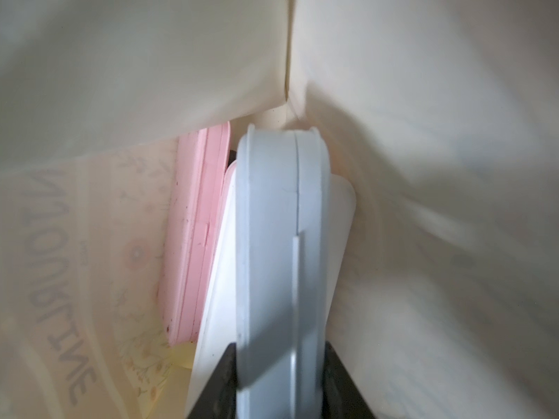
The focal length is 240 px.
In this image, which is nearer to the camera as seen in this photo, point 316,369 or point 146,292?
point 316,369

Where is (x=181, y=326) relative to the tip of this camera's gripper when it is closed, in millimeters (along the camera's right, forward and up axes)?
(-84, 108, -43)

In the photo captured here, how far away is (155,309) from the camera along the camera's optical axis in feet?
0.826

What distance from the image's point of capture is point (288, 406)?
0.076 metres

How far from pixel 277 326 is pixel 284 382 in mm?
17

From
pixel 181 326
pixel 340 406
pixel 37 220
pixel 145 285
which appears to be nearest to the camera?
pixel 340 406

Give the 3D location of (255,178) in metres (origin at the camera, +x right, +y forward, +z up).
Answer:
(-0.008, 0.075, 0.009)

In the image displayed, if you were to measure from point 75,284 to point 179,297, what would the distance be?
8.2 cm

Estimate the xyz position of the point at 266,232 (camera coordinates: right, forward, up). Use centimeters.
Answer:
(-0.4, 7.6, -0.7)

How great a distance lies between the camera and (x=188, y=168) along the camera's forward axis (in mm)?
200

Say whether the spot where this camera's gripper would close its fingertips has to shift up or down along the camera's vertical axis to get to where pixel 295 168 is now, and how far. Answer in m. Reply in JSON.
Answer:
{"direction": "up", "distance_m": 0.065}

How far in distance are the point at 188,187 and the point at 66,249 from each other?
0.335 ft

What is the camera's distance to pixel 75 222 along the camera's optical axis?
0.180 m

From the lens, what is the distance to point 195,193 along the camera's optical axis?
0.624ft

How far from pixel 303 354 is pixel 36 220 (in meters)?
0.200

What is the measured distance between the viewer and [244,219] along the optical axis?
0.250 feet

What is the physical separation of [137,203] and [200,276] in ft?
0.300

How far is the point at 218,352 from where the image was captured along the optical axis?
0.500 feet

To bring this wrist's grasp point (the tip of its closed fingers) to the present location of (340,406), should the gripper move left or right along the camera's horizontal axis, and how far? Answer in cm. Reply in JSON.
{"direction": "right", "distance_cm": 1.9}

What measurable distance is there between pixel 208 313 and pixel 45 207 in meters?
0.137

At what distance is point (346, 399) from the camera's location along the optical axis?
0.064 meters

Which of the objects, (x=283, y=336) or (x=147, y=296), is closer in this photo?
(x=283, y=336)

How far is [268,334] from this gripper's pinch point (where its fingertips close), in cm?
2.4

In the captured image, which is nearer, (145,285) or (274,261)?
(274,261)

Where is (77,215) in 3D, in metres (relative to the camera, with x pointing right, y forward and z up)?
(-0.160, 0.180, -0.005)

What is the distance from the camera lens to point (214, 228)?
0.652 feet

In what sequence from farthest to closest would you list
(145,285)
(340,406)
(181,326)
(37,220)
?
(145,285) > (181,326) > (37,220) > (340,406)
